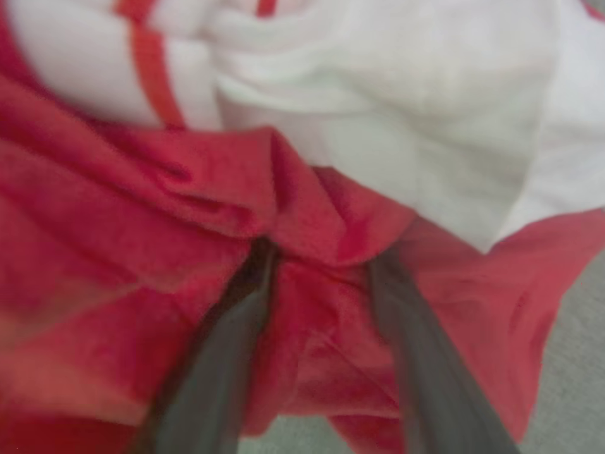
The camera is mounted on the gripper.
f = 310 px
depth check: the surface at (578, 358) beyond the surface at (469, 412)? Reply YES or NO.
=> YES
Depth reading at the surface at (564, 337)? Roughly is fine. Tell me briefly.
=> Around 0.11 m.
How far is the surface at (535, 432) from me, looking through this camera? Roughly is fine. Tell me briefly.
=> Approximately 0.11 m.
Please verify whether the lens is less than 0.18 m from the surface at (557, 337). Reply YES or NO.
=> YES
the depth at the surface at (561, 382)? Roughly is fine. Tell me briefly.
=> That's 0.11 m.
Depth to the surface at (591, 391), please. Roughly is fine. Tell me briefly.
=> Approximately 0.11 m.
